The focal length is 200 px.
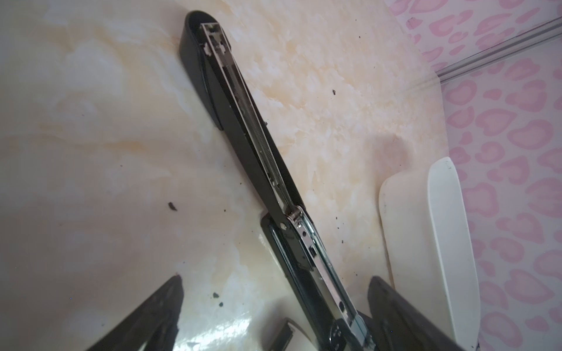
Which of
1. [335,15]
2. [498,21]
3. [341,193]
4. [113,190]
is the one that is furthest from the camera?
[498,21]

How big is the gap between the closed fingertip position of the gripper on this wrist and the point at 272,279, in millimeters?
75

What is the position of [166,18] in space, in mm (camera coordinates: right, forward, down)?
(-74, 136, -101)

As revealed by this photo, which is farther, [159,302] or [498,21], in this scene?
[498,21]

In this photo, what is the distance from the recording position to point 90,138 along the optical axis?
0.343 ft

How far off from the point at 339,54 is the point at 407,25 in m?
0.383

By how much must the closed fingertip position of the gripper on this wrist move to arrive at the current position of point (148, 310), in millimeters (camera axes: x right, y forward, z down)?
(-45, -22, -4)

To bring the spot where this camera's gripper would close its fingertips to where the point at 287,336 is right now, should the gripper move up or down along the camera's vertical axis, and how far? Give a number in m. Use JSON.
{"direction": "down", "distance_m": 0.060}

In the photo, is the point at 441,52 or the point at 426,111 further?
the point at 441,52

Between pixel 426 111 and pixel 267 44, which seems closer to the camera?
pixel 267 44

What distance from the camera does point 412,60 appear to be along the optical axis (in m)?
0.471

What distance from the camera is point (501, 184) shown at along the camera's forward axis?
53.4cm

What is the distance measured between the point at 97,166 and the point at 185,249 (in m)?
0.065

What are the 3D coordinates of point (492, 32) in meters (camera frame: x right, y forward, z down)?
(0.565, 0.507, -0.343)

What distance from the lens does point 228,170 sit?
0.150 metres

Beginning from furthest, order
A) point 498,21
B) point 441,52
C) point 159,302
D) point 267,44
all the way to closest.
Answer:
point 441,52 > point 498,21 > point 267,44 > point 159,302

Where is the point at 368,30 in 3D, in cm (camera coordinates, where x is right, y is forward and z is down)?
(16.4, 33.9, -23.3)

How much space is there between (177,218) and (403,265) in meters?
0.283

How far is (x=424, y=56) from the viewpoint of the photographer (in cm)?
57.9

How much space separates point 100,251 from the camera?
0.334 feet

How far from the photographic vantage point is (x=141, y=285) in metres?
0.110

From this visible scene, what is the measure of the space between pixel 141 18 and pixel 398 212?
305 millimetres

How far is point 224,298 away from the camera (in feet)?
0.448

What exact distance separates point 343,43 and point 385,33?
17.9 centimetres

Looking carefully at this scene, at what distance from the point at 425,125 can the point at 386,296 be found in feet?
1.739

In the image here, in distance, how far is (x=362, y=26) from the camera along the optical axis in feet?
1.064

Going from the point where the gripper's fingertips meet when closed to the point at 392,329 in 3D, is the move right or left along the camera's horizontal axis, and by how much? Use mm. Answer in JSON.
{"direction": "right", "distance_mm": 47}
